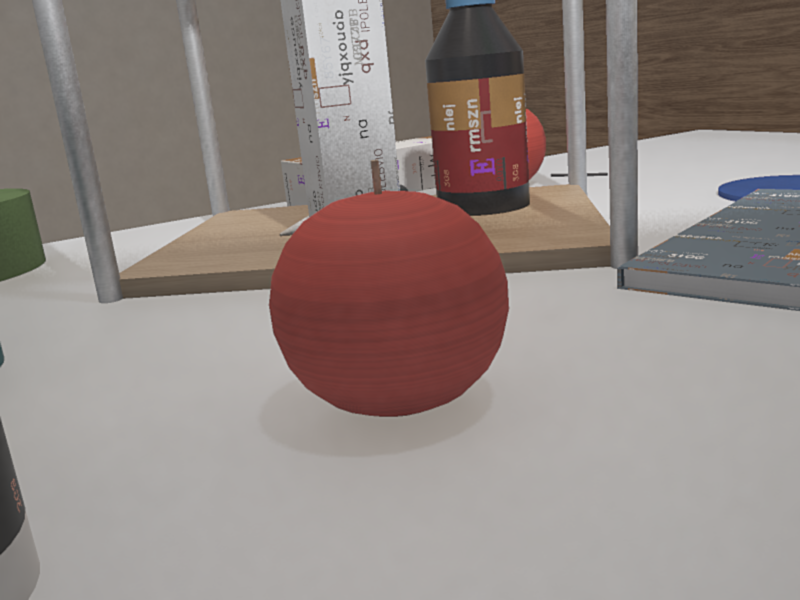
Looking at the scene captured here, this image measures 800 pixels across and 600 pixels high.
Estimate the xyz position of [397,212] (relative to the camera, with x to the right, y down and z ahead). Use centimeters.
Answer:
(-0.1, -2.5, 21.8)

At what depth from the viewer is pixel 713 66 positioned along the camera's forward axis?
11.378ft

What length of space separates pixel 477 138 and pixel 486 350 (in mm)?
267

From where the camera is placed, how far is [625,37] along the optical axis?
34.3 cm

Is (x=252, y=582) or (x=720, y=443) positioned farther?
(x=720, y=443)

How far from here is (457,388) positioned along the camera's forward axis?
225 millimetres

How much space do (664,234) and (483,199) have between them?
0.11 metres

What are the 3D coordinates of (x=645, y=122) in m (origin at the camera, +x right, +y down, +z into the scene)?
(1.214, -0.878, 3.799)

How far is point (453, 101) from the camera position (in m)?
0.46

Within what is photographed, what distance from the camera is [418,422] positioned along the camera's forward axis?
238mm

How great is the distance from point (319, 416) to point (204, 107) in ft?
1.24

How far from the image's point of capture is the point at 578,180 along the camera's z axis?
0.55 m

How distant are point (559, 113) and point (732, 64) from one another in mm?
984

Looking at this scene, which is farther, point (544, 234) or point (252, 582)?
point (544, 234)

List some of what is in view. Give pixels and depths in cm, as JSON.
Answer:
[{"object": "bottle", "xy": [478, 111], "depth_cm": 46.0}]

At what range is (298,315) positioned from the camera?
0.22 m

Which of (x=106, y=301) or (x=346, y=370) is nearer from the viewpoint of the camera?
(x=346, y=370)

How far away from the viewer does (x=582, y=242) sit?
1.279 feet
